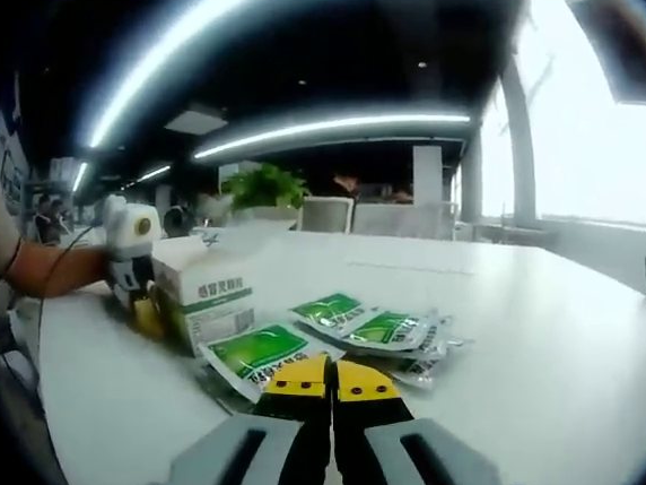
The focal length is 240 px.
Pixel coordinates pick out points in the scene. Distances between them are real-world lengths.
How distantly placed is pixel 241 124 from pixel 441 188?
4.066 m

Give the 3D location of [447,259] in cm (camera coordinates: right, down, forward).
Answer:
(33.0, 4.5, 57.2)

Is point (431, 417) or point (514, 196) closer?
point (431, 417)

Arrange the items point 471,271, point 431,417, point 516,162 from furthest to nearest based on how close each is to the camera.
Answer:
point 516,162
point 471,271
point 431,417

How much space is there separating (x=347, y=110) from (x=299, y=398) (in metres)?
3.989

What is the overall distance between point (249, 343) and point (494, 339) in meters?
0.221

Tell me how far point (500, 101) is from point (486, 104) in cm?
59.2

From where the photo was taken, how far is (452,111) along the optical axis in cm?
307.4

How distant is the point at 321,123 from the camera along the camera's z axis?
371.9 centimetres

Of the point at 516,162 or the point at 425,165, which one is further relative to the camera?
the point at 425,165

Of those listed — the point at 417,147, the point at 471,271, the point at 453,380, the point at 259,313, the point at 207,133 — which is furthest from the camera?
the point at 417,147

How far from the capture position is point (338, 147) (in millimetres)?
4641

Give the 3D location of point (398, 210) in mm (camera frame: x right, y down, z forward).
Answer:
(389, -165, 1193)

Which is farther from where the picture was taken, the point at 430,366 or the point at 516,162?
the point at 516,162

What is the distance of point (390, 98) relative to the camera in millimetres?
3002

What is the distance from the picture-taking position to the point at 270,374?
0.127 metres

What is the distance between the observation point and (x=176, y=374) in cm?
13.7

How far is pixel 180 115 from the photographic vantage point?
2.968 metres

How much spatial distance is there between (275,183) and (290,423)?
90.6 centimetres

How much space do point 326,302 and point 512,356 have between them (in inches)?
7.54

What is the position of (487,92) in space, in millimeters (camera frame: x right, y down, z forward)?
(2368, -2245, 2374)

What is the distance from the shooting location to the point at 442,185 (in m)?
4.473

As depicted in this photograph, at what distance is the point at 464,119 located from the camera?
314.1 cm
